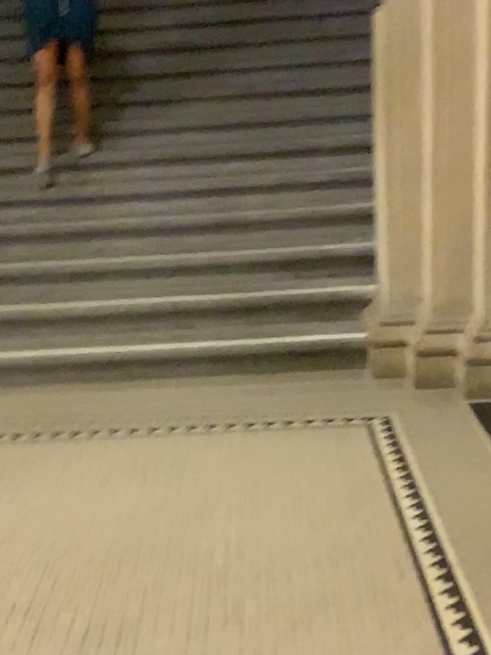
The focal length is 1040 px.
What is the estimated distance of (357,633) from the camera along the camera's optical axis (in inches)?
101

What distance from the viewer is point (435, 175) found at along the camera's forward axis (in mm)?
4388

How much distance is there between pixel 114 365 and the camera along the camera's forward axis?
495 centimetres

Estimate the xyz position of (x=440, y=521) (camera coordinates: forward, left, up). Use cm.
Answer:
(317, -59, -59)

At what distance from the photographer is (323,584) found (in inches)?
111

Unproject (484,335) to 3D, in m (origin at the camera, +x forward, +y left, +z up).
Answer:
(4.34, -0.98, -0.04)

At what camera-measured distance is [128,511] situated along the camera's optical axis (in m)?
3.39

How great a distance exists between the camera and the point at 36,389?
15.4ft

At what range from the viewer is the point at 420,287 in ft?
14.8

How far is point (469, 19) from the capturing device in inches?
164

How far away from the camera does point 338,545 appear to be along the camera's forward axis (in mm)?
3053

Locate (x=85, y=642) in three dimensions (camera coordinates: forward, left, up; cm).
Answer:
(258, 40, -79)
